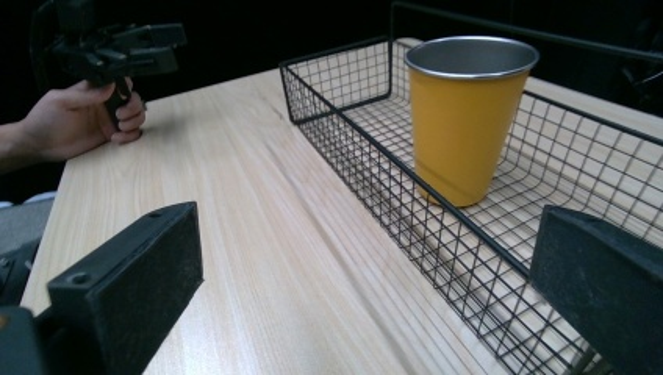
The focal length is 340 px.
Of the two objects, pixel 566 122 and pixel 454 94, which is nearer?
pixel 454 94

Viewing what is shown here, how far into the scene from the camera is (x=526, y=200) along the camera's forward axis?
0.275 m

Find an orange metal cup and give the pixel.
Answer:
(465, 113)

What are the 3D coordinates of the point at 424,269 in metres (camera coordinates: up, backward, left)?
(-0.056, -0.231, -0.064)

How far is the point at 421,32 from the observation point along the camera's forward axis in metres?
1.439

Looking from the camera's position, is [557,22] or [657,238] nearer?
[657,238]

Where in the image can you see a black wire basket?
(368, 167)

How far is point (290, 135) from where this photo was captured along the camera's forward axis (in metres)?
0.408

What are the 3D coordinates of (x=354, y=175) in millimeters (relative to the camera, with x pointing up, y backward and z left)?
(11, -329, -22)

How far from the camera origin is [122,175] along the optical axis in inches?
14.69

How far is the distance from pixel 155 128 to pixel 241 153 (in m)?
0.164

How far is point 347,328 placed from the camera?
0.206 meters

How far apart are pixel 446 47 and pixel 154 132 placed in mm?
381

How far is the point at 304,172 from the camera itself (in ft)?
1.126

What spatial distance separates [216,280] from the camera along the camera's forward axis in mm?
245

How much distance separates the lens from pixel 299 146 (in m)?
0.386

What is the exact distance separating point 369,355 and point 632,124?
0.373 m

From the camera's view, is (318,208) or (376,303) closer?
(376,303)

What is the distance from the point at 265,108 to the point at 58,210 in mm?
265
